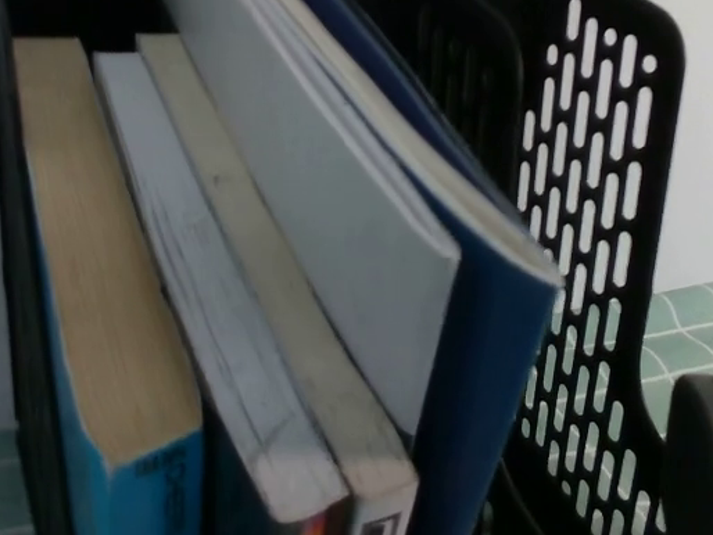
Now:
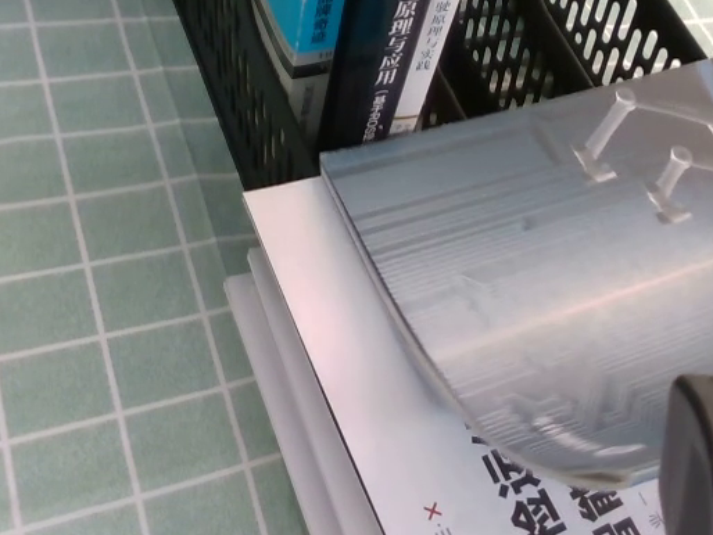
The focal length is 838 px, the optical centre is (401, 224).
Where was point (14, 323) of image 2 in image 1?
out of view
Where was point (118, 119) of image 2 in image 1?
out of view
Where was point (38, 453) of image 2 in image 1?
out of view
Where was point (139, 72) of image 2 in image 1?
out of view
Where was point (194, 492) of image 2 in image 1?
out of view
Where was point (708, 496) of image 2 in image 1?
on the gripper
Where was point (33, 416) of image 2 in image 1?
out of view
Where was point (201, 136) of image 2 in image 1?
out of view
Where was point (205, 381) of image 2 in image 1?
out of view
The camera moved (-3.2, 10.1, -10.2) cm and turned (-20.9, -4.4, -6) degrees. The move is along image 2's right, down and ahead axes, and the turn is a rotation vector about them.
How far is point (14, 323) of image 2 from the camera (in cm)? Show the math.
Same point in image 1: out of view, so can't triangulate
Depth ≈ 37.8 cm
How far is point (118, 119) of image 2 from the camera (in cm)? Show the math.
Same point in image 1: out of view, so can't triangulate
Depth ≈ 44.7 cm
